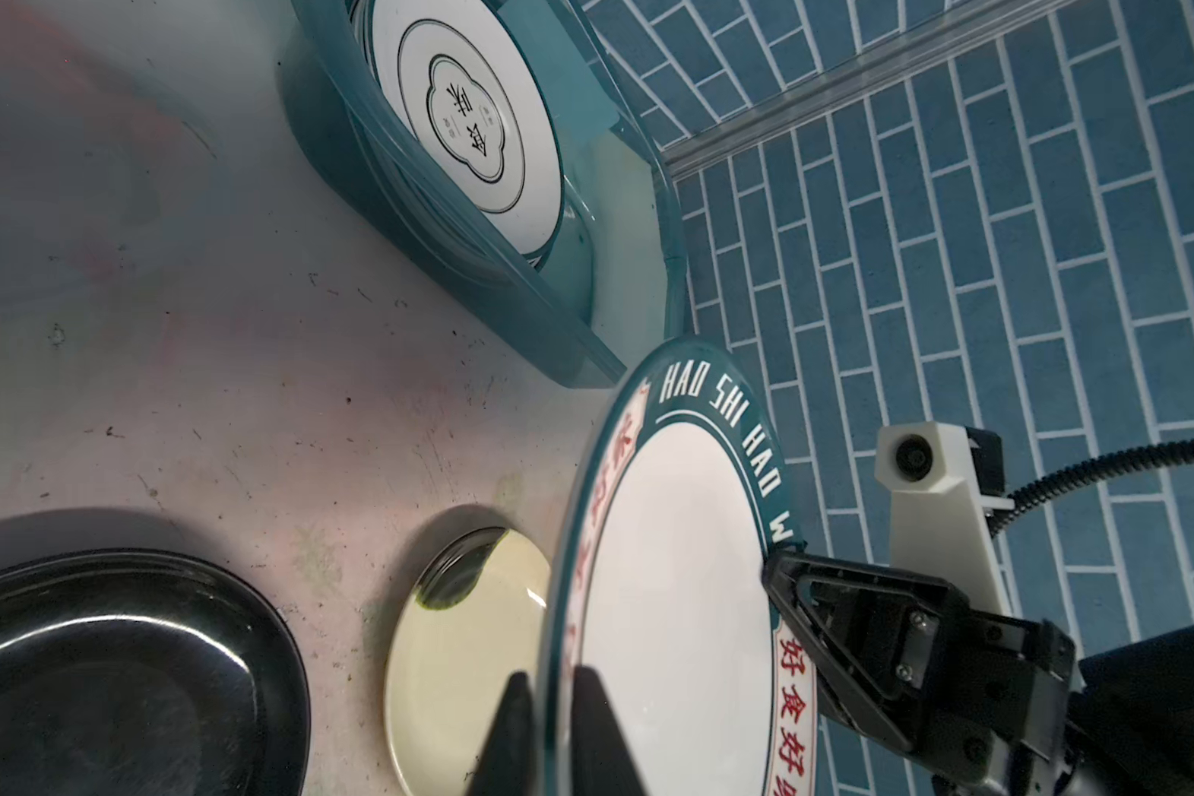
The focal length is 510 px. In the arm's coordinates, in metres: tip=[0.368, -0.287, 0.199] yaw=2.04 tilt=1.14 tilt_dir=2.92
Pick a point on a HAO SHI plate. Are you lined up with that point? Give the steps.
HAO SHI plate: at (663, 615)
Where the gripper would land if lowered straight down: (171, 639)
Gap right in the picture: about 0.072 m
Gap up in the picture: about 0.009 m
Picture right, in the arm's axes = (cos(yaw), sin(yaw)) = (cos(2.04), sin(2.04)) = (-0.452, 0.892)
Picture up, in the arm's axes = (-sin(yaw), cos(yaw)) = (-0.892, -0.452)
Move = gap right * picture right + gap up * picture up = 0.072 * (-0.452, 0.892) + 0.009 * (-0.892, -0.452) = (-0.041, 0.060) m
Target = tip + move = (0.368, -0.287) + (-0.041, 0.060) = (0.327, -0.227) m
Length of the move = sqrt((-0.041)^2 + 0.060^2) = 0.073 m
Lined up (within 0.02 m)? 0.073 >= 0.02, so no
